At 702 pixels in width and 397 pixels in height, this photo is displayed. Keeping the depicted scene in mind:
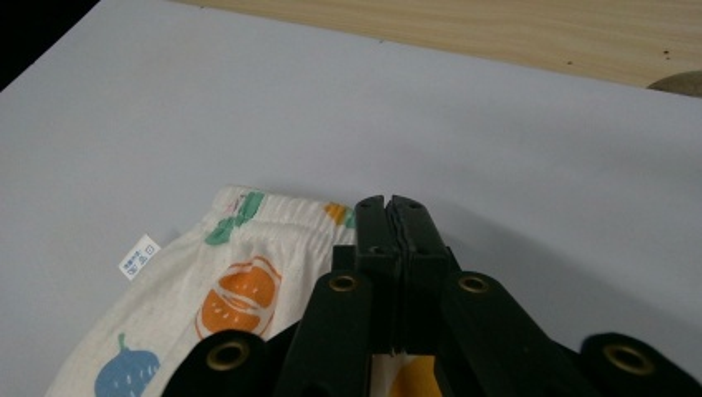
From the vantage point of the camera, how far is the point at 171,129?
0.238 metres

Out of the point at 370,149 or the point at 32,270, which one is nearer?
the point at 370,149

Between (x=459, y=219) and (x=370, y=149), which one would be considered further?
(x=370, y=149)

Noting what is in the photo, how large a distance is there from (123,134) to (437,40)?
0.227 meters

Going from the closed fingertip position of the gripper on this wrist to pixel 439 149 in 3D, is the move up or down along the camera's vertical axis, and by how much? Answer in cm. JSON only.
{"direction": "up", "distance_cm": 2.8}

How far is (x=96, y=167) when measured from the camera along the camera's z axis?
247 millimetres

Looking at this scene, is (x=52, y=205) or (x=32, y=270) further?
(x=52, y=205)

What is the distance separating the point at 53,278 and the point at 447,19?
0.925 ft

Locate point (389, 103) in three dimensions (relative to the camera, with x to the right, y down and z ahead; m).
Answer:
(0.020, -0.047, 0.180)

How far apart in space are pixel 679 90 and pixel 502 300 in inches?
6.26

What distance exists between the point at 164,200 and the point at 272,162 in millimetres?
68

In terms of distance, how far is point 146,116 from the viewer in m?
0.259

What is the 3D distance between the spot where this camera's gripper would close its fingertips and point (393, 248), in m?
0.033

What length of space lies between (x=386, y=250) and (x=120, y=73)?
13.19 inches

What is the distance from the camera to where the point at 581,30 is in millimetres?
188

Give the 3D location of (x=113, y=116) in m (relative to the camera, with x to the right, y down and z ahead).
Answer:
(-0.184, -0.063, 0.277)

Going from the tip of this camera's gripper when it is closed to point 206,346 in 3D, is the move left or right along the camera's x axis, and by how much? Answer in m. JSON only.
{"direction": "left", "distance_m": 0.032}

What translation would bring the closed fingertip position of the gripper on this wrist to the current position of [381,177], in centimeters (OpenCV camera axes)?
(0.5, -1.6, 4.7)

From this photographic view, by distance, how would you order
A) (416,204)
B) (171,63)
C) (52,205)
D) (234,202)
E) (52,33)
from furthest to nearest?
(52,33) → (171,63) → (52,205) → (234,202) → (416,204)

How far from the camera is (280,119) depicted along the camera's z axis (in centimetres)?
20.3

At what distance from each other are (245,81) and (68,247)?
14.6 cm

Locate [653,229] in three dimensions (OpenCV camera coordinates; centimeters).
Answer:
(9.5, 1.0, 11.3)

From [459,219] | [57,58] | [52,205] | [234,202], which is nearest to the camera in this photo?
[459,219]

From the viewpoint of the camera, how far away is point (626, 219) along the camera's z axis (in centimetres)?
11.7

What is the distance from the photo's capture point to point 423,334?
7.6 centimetres

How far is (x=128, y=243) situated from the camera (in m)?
0.194

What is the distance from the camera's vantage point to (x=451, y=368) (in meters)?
0.066
